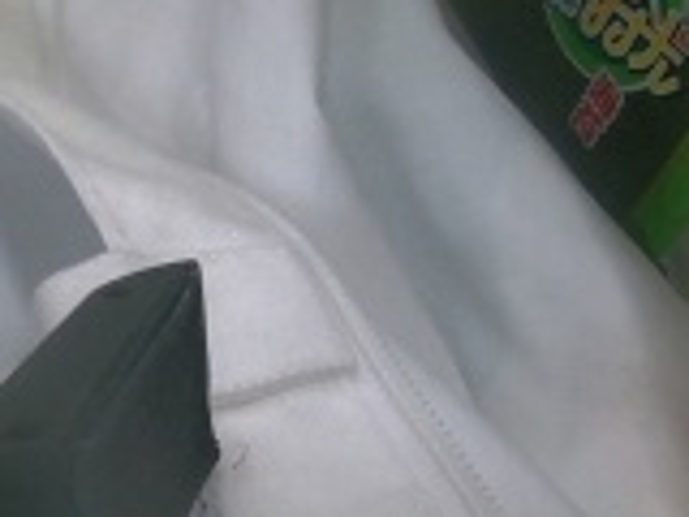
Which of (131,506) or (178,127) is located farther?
(178,127)

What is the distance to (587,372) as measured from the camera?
0.199 m

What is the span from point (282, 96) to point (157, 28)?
0.053m

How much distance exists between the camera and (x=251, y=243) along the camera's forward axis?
0.499 ft

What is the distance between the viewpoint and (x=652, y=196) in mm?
214

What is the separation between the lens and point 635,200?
22.1 cm

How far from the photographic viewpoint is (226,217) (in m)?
0.159

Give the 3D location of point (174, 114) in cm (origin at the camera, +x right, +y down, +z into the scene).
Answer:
(-3.6, -3.1, 20.8)

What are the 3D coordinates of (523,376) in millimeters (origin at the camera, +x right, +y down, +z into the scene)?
(39, 26, 202)

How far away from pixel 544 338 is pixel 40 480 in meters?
0.147

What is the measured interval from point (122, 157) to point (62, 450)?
11.1 centimetres

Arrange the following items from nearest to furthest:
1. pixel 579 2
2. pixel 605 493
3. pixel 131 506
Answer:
pixel 131 506
pixel 605 493
pixel 579 2

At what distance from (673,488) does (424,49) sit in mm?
109

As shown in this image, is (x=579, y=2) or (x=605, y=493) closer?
(x=605, y=493)

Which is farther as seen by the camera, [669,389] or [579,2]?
[579,2]

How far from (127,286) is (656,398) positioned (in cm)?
14.0

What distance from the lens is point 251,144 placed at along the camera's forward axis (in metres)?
0.185

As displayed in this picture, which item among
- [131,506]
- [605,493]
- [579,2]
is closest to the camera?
[131,506]

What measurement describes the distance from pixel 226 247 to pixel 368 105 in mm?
66

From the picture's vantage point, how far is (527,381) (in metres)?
0.201

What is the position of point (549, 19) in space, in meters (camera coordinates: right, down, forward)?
(0.052, -0.060, 0.231)

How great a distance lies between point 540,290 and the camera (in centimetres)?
20.0

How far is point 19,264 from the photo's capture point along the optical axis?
27.1 cm
